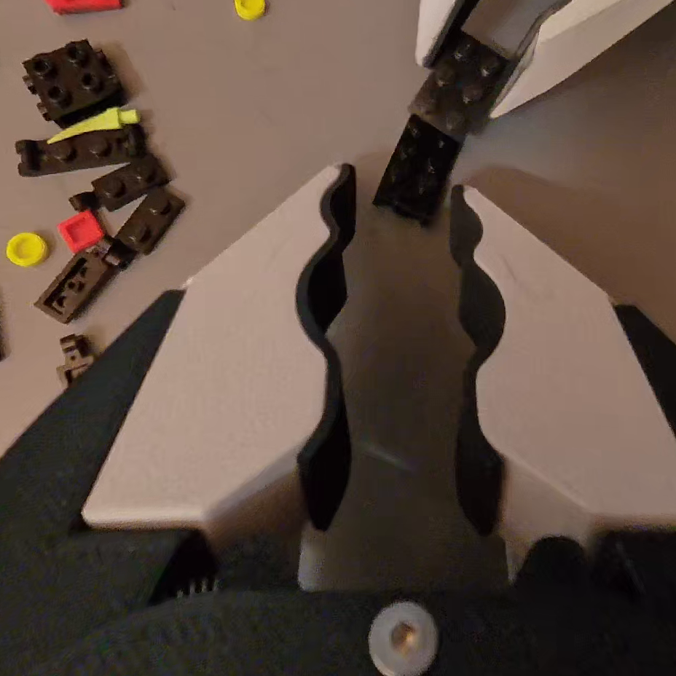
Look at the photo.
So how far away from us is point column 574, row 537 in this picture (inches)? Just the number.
3
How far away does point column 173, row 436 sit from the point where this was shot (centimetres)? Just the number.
8
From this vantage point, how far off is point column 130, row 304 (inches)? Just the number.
6
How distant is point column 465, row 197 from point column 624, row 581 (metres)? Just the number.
0.08
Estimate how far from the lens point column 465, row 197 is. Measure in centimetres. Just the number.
12
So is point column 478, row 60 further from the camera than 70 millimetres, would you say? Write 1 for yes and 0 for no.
1
